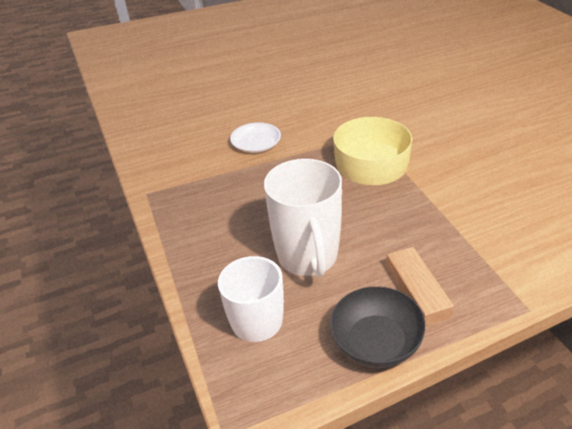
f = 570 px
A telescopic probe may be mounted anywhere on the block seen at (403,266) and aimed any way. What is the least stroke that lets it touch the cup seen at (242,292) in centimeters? 14.3
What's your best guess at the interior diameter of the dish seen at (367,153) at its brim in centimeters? 11.7
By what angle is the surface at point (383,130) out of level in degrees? 87
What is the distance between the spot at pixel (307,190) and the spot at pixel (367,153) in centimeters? 21.3
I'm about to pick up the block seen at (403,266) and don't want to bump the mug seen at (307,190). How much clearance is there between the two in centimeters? 6.2
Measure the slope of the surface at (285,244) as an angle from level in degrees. 87
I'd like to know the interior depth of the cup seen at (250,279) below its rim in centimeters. 6.5
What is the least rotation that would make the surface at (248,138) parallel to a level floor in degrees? 1
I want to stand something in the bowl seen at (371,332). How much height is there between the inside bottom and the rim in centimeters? 2.8
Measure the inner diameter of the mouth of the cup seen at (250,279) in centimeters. 6.3
